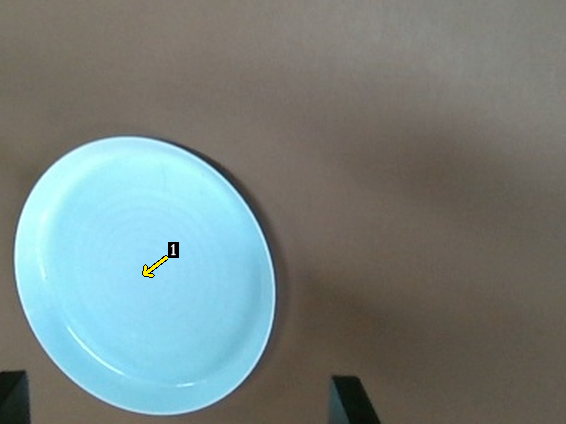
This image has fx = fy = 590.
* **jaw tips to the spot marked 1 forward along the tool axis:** 22.8 centimeters
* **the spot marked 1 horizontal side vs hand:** Left
